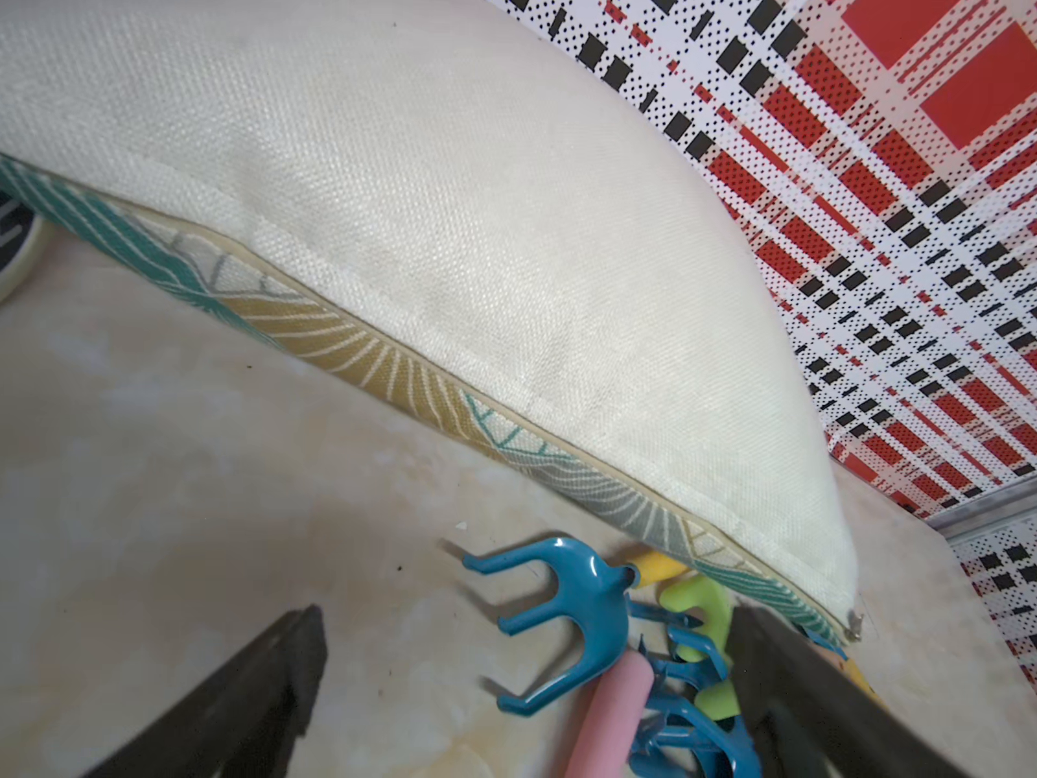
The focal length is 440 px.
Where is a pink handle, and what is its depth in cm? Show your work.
Location: (614, 717)
Opposite edges: (588, 710), (637, 727)
Span in the image = sqrt((637 - 588)^2 + (727 - 710)^2) = 52 px
Real span: about 2.5 cm
Depth = focal length * real span / span in the image = 440 * 2.5 / 52 = 21.2 cm
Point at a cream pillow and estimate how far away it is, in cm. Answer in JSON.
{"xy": [371, 176], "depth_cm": 14.6}
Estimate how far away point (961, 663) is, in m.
0.491
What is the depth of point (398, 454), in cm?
25.6
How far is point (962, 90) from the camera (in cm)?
39.9
